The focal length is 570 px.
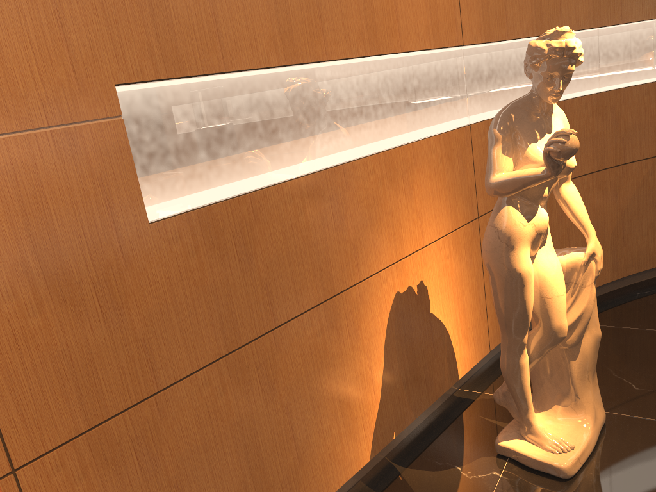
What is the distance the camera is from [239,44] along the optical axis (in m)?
1.90

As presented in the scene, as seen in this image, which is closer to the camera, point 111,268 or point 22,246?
point 22,246

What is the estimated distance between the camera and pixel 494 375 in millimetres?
3330

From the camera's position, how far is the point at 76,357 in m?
1.57

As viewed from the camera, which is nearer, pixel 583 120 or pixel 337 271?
pixel 337 271

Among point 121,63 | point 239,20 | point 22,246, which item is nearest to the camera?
point 22,246

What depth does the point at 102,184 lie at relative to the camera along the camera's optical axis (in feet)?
5.22

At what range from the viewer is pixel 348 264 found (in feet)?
7.82

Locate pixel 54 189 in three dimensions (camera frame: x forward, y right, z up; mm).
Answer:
(1495, -719, 148)

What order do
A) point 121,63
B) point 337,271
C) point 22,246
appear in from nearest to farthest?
point 22,246, point 121,63, point 337,271

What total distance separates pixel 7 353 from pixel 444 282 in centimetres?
208

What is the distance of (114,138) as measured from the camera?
1.61 metres

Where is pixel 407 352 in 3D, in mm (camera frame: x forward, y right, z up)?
(2752, 386, -514)

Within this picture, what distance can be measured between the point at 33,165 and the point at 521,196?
1.72m

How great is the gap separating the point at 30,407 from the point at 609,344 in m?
3.18

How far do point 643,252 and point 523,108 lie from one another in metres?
2.55

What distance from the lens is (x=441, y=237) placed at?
291 cm

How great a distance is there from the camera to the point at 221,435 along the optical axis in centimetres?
196

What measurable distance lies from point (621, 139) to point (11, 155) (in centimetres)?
376

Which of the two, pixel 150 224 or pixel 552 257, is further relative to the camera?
pixel 552 257

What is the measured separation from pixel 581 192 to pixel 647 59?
1.00 meters

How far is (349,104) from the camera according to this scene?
2.33m

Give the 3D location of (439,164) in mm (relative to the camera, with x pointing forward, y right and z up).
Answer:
(2840, 556, 405)
